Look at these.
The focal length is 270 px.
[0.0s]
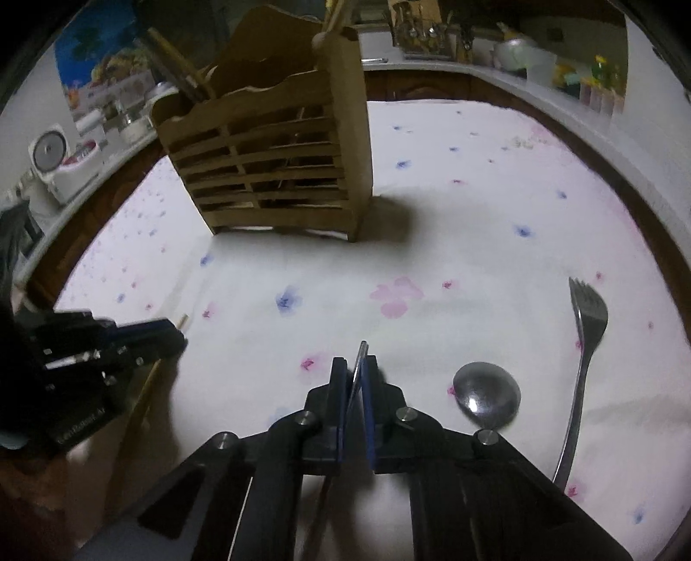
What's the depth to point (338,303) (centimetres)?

15.2 cm

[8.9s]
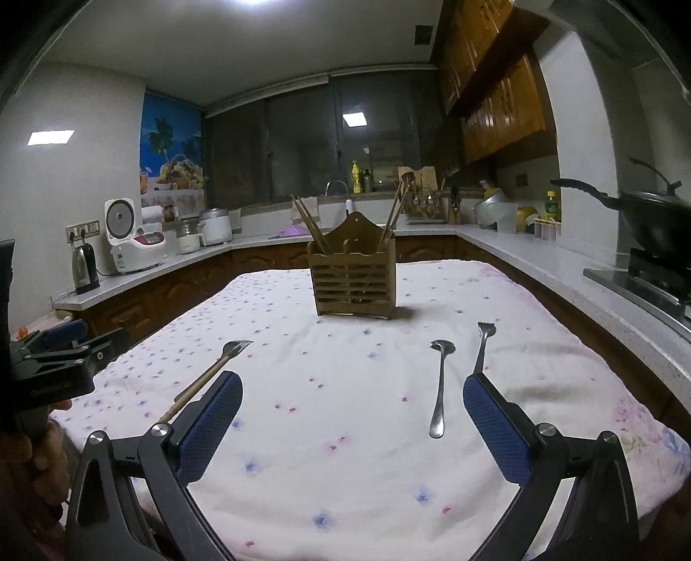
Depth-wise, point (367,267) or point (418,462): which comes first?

point (418,462)

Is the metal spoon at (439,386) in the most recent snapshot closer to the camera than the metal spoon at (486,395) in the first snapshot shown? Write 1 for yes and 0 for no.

0

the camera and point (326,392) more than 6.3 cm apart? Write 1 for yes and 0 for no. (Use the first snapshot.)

1

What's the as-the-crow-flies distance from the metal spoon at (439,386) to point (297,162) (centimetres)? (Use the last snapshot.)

228.1 cm

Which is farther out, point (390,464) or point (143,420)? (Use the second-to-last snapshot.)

point (143,420)

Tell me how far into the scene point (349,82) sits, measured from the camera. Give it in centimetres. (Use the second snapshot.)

177.1 cm

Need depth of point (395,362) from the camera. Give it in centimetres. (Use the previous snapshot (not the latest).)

12.6 cm

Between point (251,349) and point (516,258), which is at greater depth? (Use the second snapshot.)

point (516,258)

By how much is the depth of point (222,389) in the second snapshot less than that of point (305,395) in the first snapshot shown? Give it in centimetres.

3.5 cm

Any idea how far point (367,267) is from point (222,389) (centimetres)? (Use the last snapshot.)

37.5 cm

